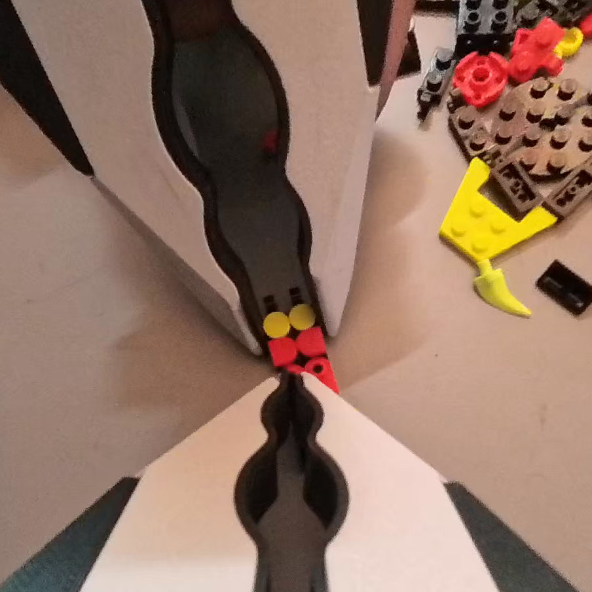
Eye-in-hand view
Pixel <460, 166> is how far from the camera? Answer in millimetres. About 181 millimetres.
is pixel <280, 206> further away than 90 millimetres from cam yes
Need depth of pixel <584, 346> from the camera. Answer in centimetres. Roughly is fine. Roughly 16 centimetres from the viewpoint.
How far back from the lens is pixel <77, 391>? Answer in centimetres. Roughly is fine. Estimated at 17 centimetres.
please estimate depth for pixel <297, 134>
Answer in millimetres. About 131 millimetres.
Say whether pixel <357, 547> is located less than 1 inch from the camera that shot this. no
